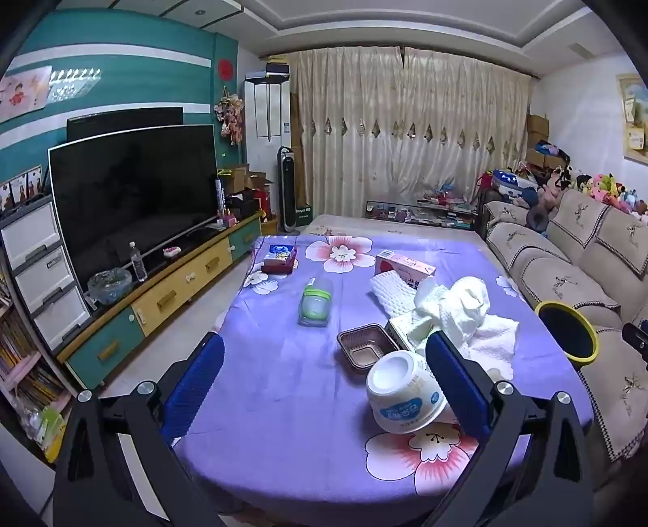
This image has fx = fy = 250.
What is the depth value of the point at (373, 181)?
The camera is 2.86 meters from the point at (373, 181).

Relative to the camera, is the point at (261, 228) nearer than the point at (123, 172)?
No.

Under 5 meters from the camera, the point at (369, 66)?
Yes.

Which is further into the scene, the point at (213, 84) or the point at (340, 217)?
The more distant is the point at (340, 217).

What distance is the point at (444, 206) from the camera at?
I'd estimate 2.46 meters.

